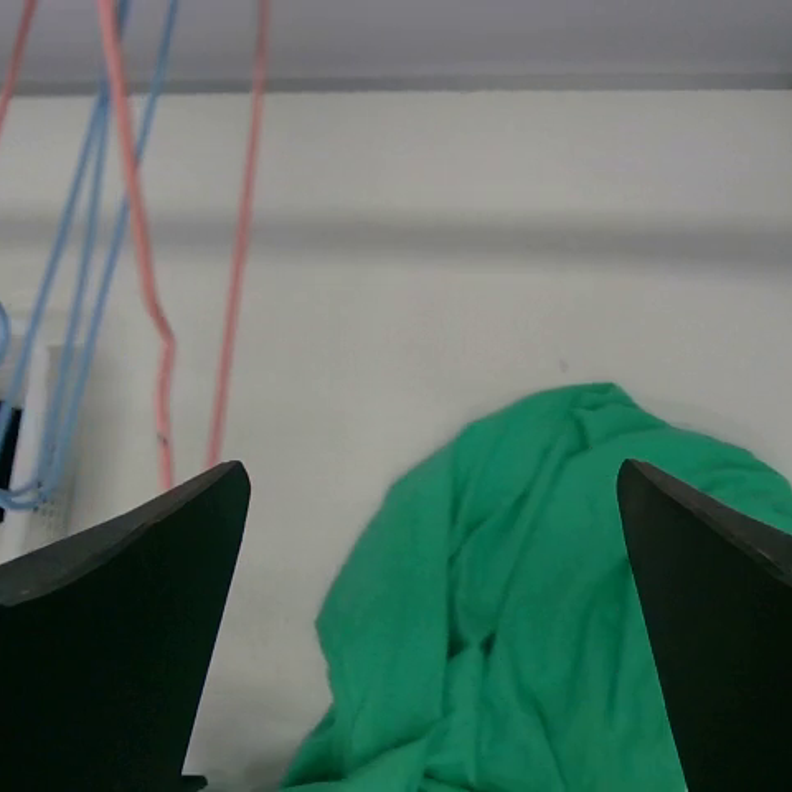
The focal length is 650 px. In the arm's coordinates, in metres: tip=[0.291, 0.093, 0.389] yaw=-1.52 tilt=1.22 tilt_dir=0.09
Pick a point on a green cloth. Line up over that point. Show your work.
Green cloth: at (487, 647)
Where the gripper would land: (494, 584)
Offset right in the image ~ -0.007 m
Offset up in the image ~ -0.044 m
Image right, in the arm's axes = (cos(yaw), sin(yaw)) = (cos(-1.52), sin(-1.52)) = (0.051, -0.999)
Image up, in the arm's axes = (-sin(yaw), cos(yaw)) = (0.999, 0.051)
Move = offset right * image right + offset up * image up = -0.007 * (0.051, -0.999) + (-0.044) * (0.999, 0.051) = (-0.044, 0.005) m
Target = tip + move = (0.291, 0.093) + (-0.044, 0.005) = (0.247, 0.098) m
Distance to move = sqrt((-0.044)**2 + 0.005**2) = 0.044 m
Lined up already (within 0.02 m)? 0.044 >= 0.02, so no
